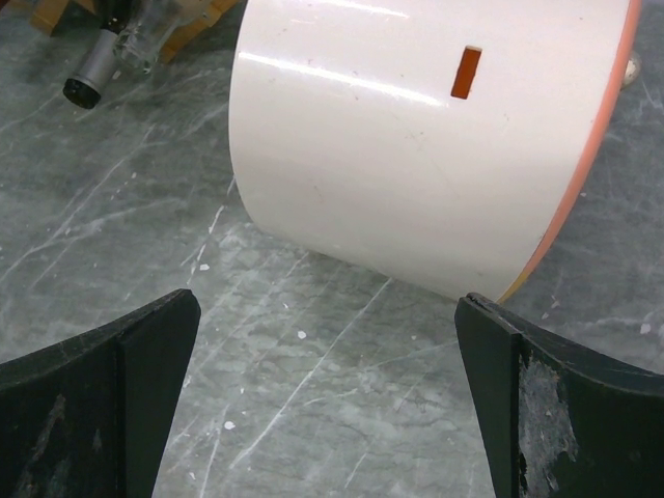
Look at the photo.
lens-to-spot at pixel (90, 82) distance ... 39.5 centimetres
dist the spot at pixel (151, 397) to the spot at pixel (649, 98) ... 55.2 centimetres
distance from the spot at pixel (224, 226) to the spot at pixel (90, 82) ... 16.9 centimetres
